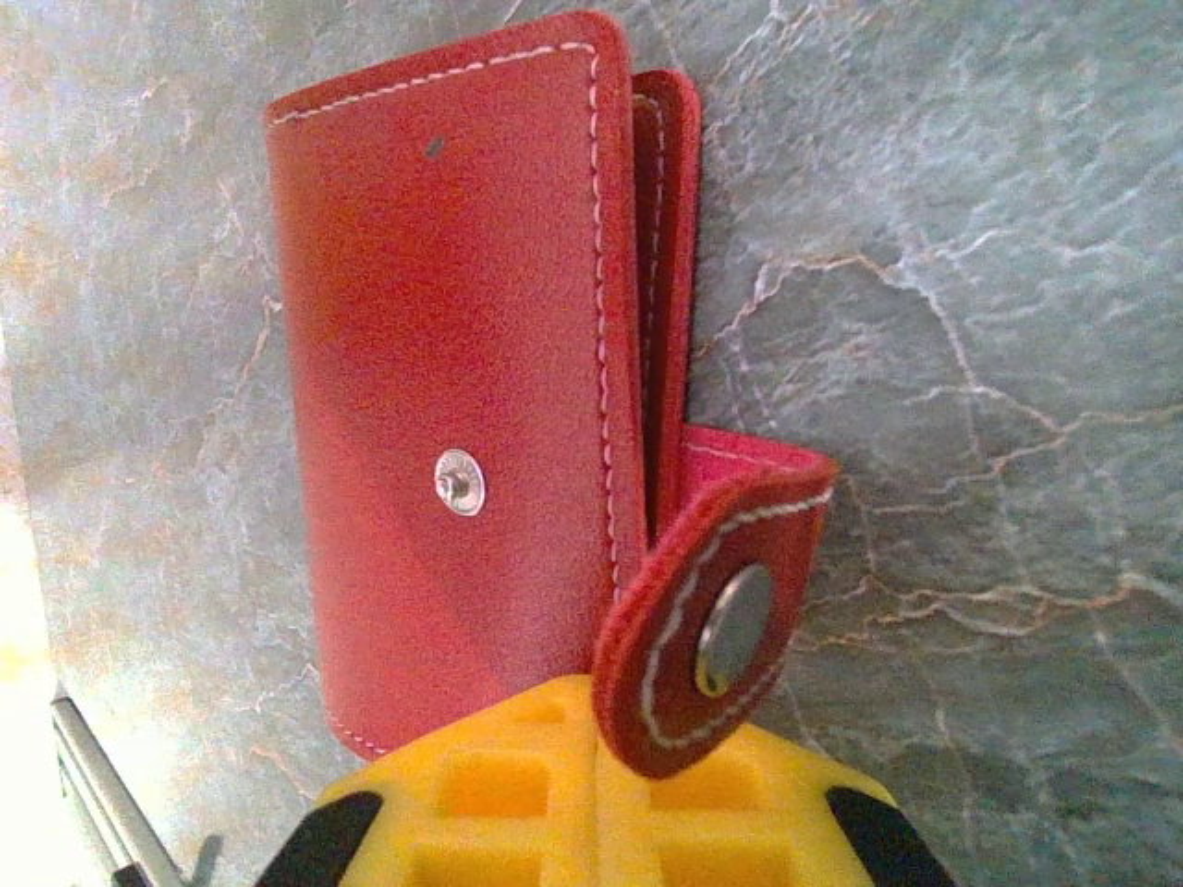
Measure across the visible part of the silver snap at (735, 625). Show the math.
Real size ~ 1.2 cm
Endpoints: (702, 693), (765, 567)
Apparent size = sqrt((765 - 702)**2 + (693 - 567)**2) = 141 px
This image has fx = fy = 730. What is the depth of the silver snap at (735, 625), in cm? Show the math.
Distance from the camera = focal length * real size / apparent size = 730 * 1.2 / 141 = 6.2 cm
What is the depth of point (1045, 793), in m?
0.066
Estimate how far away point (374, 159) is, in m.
0.094
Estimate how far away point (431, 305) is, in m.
0.092
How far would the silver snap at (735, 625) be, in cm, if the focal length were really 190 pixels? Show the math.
Distance from the camera = focal length * real size / apparent size = 190 * 1.2 / 141 = 1.6 cm
